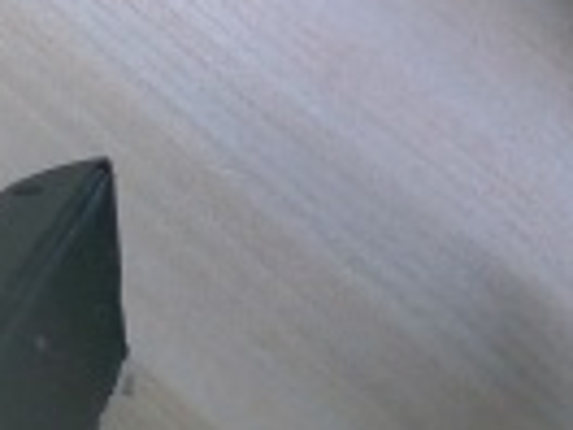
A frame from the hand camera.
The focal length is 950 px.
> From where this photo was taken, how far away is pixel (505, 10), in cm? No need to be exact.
15 centimeters.
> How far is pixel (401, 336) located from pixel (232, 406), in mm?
26 millimeters.
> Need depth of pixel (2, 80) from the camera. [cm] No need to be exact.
15 centimeters.
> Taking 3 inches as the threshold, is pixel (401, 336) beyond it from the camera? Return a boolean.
True
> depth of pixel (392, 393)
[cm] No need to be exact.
14 centimeters.
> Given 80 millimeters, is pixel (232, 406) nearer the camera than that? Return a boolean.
False
